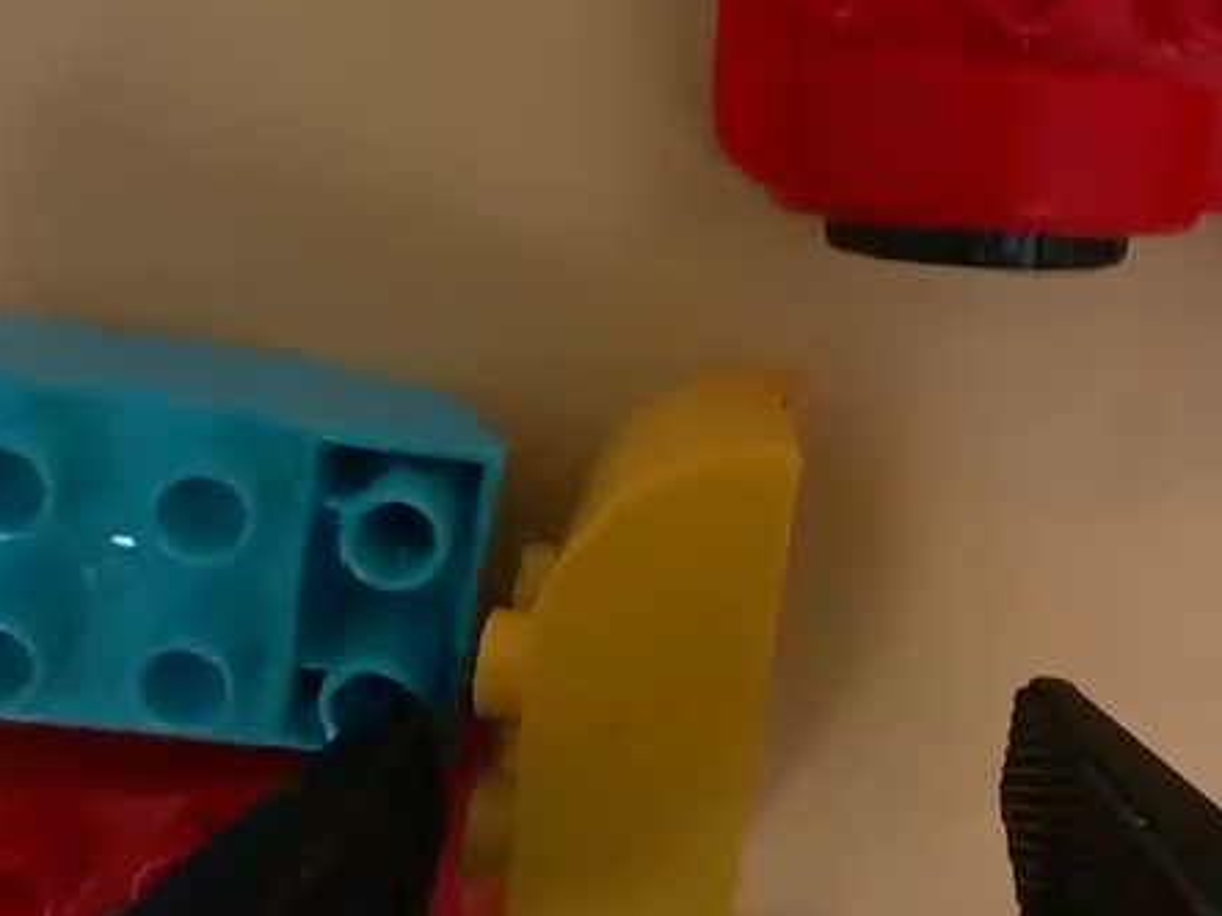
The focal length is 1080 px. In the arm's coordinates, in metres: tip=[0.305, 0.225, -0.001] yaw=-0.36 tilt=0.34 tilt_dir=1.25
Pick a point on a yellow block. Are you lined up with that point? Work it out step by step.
Yellow block: at (646, 746)
Going straight down, the gripper lands at: (727, 749)
Gap right in the image ~ -0.007 m
Gap up in the image ~ 0.004 m
Image right, in the arm's axes = (cos(yaw), sin(yaw)) = (cos(-0.36), sin(-0.36)) = (0.936, -0.352)
Image up, in the arm's axes = (-sin(yaw), cos(yaw)) = (0.352, 0.936)
Move = gap right * image right + gap up * image up = -0.007 * (0.936, -0.352) + 0.004 * (0.352, 0.936) = (-0.005, 0.006) m
Target = tip + move = (0.305, 0.225) + (-0.005, 0.006) = (0.300, 0.231) m
Distance to move = sqrt((-0.005)**2 + 0.006**2) = 0.008 m
Lined up (within 0.02 m)? 0.008 < 0.02, so yes
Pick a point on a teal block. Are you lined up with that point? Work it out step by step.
Teal block: at (150, 555)
Going straight down, the gripper lands at: (727, 749)
Gap right in the image ~ -0.048 m
Gap up in the image ~ 0.019 m
Image right, in the arm's axes = (cos(yaw), sin(yaw)) = (cos(-0.36), sin(-0.36)) = (0.936, -0.352)
Image up, in the arm's axes = (-sin(yaw), cos(yaw)) = (0.352, 0.936)
Move = gap right * image right + gap up * image up = -0.048 * (0.936, -0.352) + 0.019 * (0.352, 0.936) = (-0.038, 0.035) m
Target = tip + move = (0.305, 0.225) + (-0.038, 0.035) = (0.267, 0.260) m
Distance to move = sqrt((-0.038)**2 + 0.035**2) = 0.052 m
Lined up (within 0.02 m)? 0.052 >= 0.02, so no
